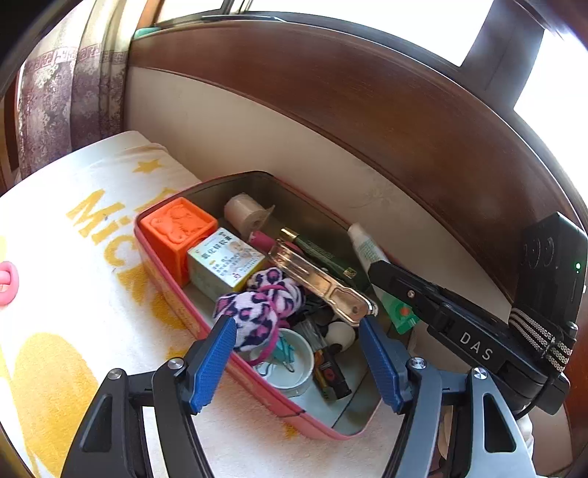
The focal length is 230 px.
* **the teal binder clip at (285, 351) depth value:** 0.17m
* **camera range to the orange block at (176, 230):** 0.17m
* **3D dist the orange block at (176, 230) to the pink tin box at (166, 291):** 0.05m
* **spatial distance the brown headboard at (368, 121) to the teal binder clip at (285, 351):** 0.21m
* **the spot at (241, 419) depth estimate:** 0.14m
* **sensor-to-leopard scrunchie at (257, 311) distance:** 0.14m
